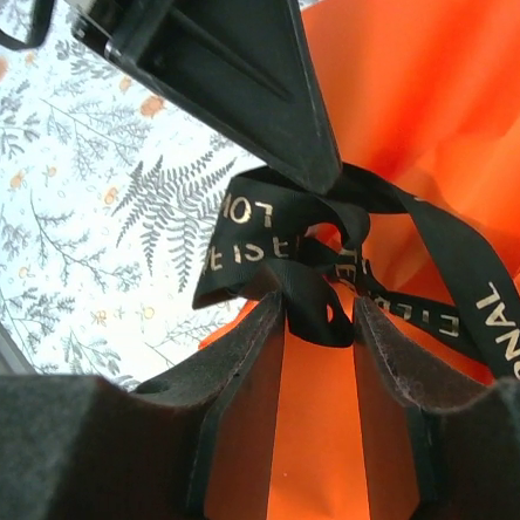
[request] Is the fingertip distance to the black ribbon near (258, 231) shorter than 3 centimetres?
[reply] No
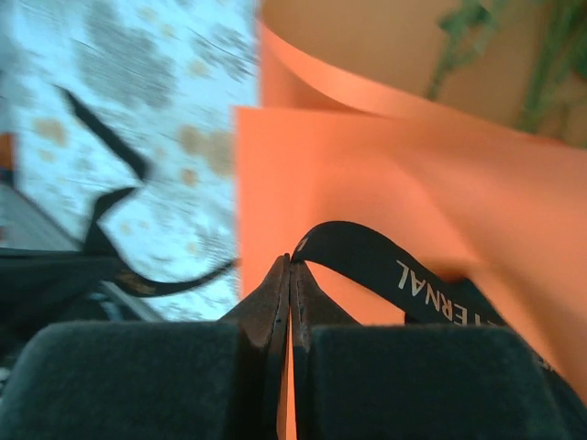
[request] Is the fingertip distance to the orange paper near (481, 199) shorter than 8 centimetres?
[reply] No
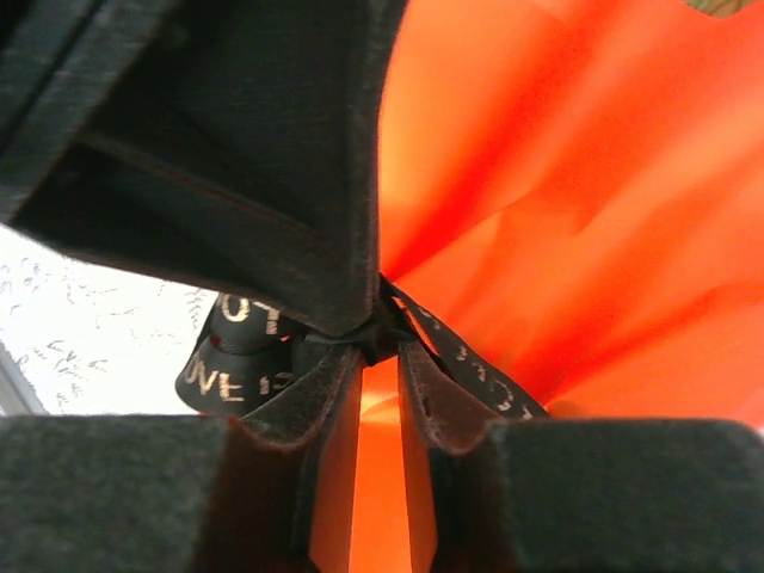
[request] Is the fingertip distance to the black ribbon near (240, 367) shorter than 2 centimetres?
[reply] No
